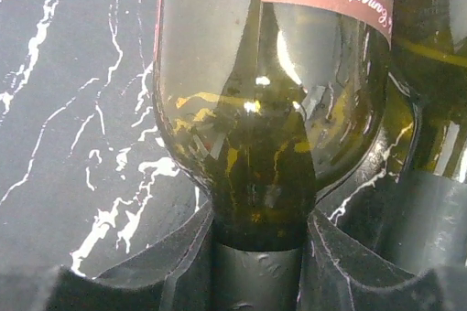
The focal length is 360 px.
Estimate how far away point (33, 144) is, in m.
0.213
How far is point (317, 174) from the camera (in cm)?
10.7
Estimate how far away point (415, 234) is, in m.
0.116
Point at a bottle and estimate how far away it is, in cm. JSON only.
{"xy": [274, 24], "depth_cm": 9.0}
